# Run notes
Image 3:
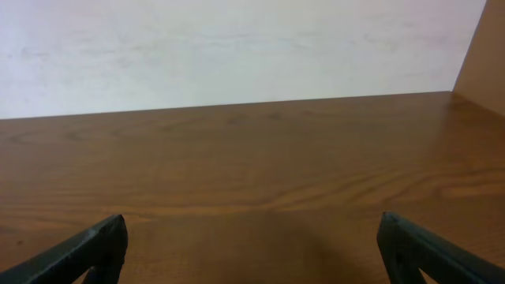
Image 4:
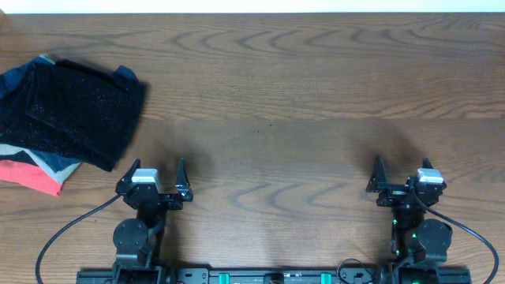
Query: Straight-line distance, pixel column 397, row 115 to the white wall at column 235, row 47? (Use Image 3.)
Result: Around 37.1 centimetres
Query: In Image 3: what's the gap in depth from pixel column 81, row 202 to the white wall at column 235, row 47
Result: Around 21.3 centimetres
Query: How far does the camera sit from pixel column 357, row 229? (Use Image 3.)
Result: Around 29.2 centimetres
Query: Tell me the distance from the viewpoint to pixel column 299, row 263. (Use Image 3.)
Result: Around 25.9 centimetres
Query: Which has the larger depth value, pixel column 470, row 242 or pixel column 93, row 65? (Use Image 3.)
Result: Pixel column 93, row 65
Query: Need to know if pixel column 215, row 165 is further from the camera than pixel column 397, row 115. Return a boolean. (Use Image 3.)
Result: False
